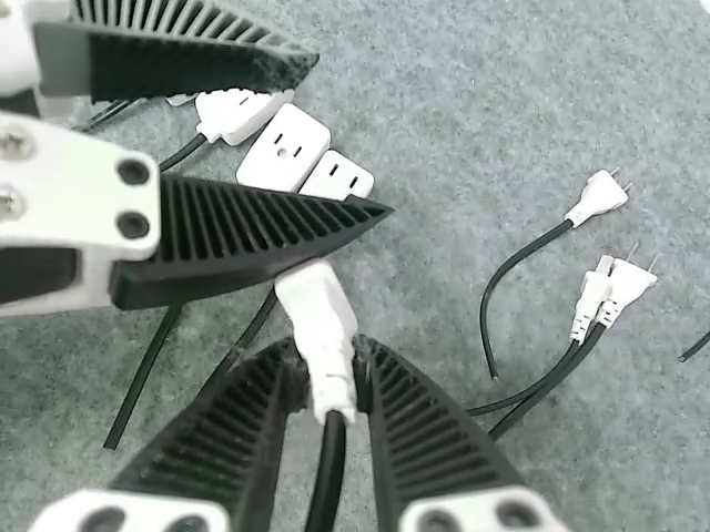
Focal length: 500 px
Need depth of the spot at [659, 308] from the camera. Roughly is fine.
about 0.29 meters

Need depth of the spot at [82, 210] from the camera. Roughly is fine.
about 0.08 meters

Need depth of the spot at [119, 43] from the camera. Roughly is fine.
about 0.11 meters

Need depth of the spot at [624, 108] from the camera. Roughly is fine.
about 0.32 meters

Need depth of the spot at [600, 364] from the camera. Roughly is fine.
about 0.27 meters

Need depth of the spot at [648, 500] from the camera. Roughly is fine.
about 0.25 meters

